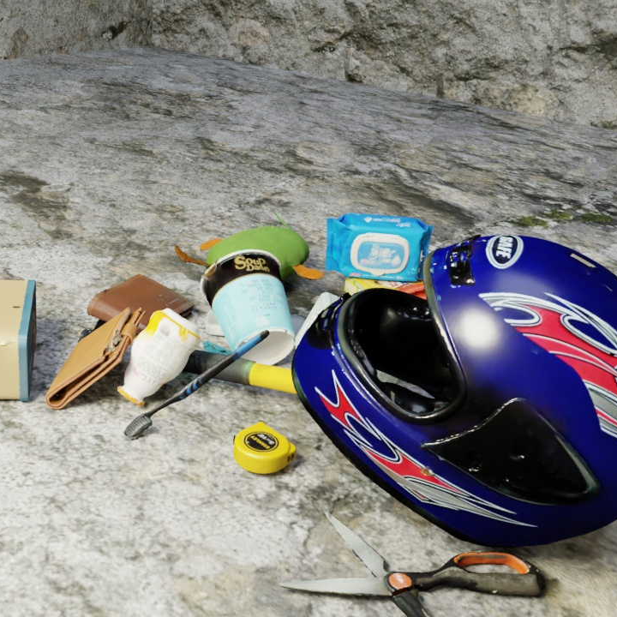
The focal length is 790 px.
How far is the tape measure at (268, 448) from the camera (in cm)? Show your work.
Edges: (233, 448), (295, 448)
True size ≈ 6.4 cm
Size in pixels = 295 − 233 = 62 px
Depth = focal length × true size / size in pixels = 790 × 6.4 / 62 = 81.5 cm
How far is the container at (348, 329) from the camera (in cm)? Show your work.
Edges: (294, 354), (411, 354)
True size ≈ 13.6 cm
Size in pixels = 411 − 294 = 117 px
Depth = focal length × true size / size in pixels = 790 × 13.6 / 117 = 91.8 cm
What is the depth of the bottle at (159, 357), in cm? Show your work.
Edges: (183, 317), (128, 400)
True size ≈ 11.1 cm
Size in pixels = √((183 − 128)² + (400 − 317)²) = 100 px
Depth = focal length × true size / size in pixels = 790 × 11.1 / 100 = 87.7 cm
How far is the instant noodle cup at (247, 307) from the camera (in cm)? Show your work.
Edges: (258, 250), (259, 363)
True size ≈ 14.2 cm
Size in pixels = √((259 − 258)² + (363 − 250)²) = 113 px
Depth = focal length × true size / size in pixels = 790 × 14.2 / 113 = 99.3 cm
